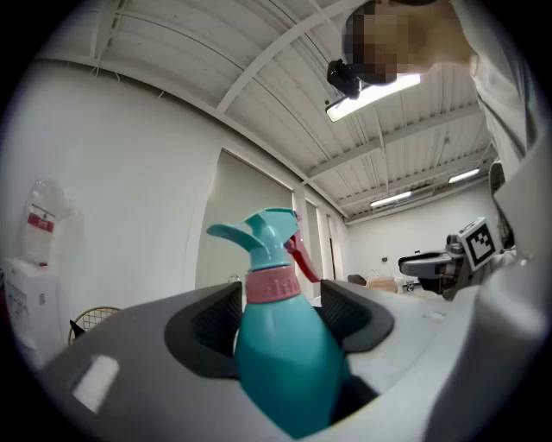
Q: Quick one: depth of pixel (x=343, y=123)? Roughly is fine. Tell me briefly.
A: 1.5 m, roughly.
Q: Between pixel (x=357, y=164) and pixel (x=313, y=100), which is nearer the lens? Tell me briefly.
A: Pixel (x=313, y=100), I think.
Q: How far away does pixel (x=212, y=198) sit from the point where this was shot? Roughly is fine. Tell me briefly.
A: It's roughly 1.3 m from the lens.
